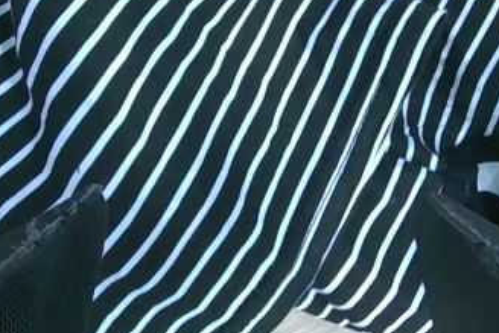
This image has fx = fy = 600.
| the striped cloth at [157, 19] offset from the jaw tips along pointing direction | 6.3 centimeters |
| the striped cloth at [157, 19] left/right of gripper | left |
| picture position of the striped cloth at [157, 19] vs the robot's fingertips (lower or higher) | higher |
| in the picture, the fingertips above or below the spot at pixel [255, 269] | above |
